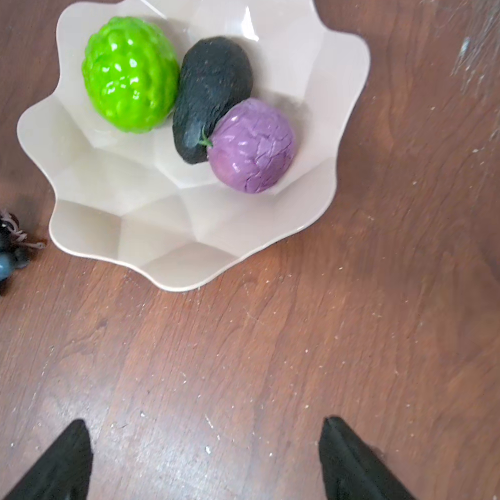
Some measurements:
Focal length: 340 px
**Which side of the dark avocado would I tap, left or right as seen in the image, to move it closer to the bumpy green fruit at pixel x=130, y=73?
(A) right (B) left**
A

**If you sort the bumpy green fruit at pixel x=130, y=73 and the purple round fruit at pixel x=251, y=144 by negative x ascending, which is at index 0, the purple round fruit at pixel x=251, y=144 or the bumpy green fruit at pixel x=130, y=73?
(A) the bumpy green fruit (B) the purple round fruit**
B

